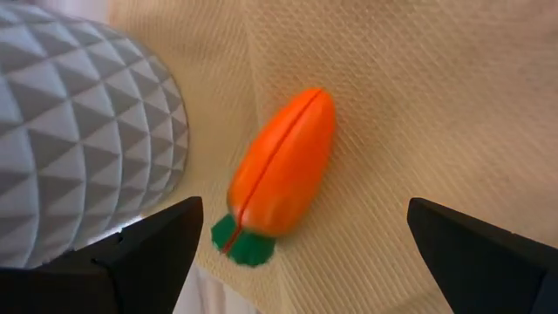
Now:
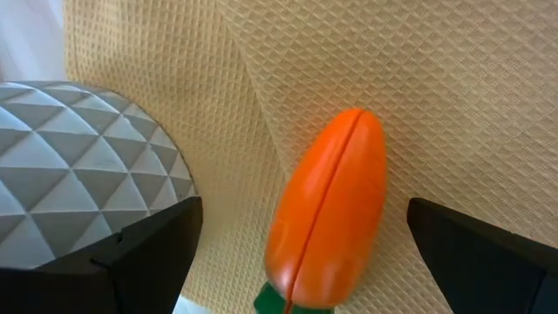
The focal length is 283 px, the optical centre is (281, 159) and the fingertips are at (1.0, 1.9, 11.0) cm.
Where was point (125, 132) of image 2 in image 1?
[146, 73]
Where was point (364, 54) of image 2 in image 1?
[334, 53]
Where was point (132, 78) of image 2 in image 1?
[158, 33]
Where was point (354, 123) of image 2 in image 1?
[312, 99]
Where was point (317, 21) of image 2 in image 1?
[306, 21]
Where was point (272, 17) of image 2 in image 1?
[275, 11]
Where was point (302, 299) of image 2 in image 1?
[248, 224]
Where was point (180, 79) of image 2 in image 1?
[197, 43]
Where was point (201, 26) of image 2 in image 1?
[223, 6]
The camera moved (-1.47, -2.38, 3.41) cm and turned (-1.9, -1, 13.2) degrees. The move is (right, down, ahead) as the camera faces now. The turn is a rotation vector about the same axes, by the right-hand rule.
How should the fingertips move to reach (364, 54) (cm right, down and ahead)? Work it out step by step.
Match in image 1: (334, 53)
Lens distortion: small
Corrected for the turn = (334, 53) rotated by (1.9, 1, -13.2) degrees = (313, 32)
Shift in x = 313 − 364 = -51 px
Pixels from centre = 313 − 281 = 32 px
Depth = (focal length × move right − pixels from centre × move ahead) / shift = (283 × (-1.47) − 32 × 3.41) / (-51) = (-416.01 − 109.12) / (-51) = -525.13 / (-51) = 10.3 cm
Right of the camera = (x − centre x) × depth / focal length = (364 − 281) × 10.3 / 283 = 3.0 cm
Down from the camera = (y − centre y) × depth / focal length = (54 − 159) × 10.3 / 283 = -3.8 cm
From the fingertips = (right, down, depth) − fingertips = (3.0, -3.8, 10.3) − (1.0, 1.9, 11.0) = (2.0, -5.7, -0.7) cm
Is that point where the fingertips would close? no
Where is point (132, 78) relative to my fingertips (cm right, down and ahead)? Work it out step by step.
Match in image 1: (158, 33)
Lens distortion: small
Corrected for the turn = (158, 33) rotated by (1.9, 1, -13.2) degrees = (136, 54)
Shift in y = 54 − 78 = -24 px
Pixels from centre = 54 − 159 = -105 px
Depth = (focal length × move down − pixels from centre × move ahead) / shift = (283 × (-2.38) − (-105) × 3.41) / (-24) = (-673.54 − (-358.05)) / (-24) = -315.49 / (-24) = 13.1 cm
Right of the camera = (x − centre x) × depth / focal length = (132 − 281) × 13.1 / 283 = -6.9 cm
Down from the camera = (y − centre y) × depth / focal length = (78 − 159) × 13.1 / 283 = -3.7 cm
From the fingertips = (right, down, depth) − fingertips = (-6.9, -3.7, 13.1) − (1.0, 1.9, 11.0) = (-7.9, -5.6, 2.1) cm
Is that point where the fingertips would close? no
